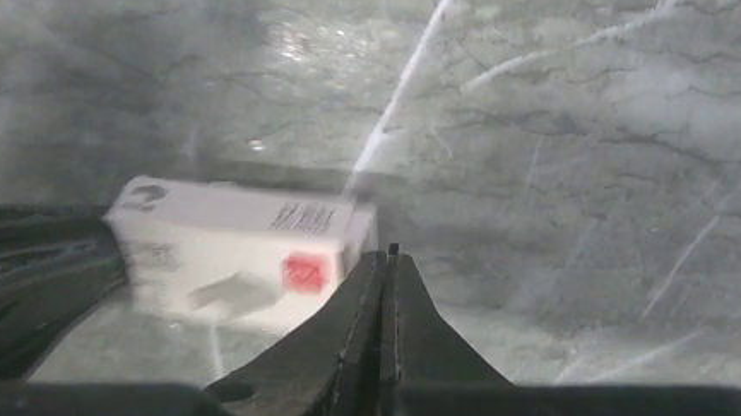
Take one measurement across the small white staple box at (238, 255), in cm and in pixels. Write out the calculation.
Physical size ≈ 3.1 cm
Edge pixels: (230, 323), (246, 189)
Apparent size = √((246 − 230)² + (323 − 189)²) = 135 px
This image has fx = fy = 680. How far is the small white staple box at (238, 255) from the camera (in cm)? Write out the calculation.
Distance = focal length × physical size / apparent size = 680 × 3.1 / 135 = 15.6 cm
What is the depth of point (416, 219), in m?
0.160
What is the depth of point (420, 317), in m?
0.103
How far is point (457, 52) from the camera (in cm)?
14.1
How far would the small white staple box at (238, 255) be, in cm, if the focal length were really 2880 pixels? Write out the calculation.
Distance = focal length × physical size / apparent size = 2880 × 3.1 / 135 = 66.1 cm
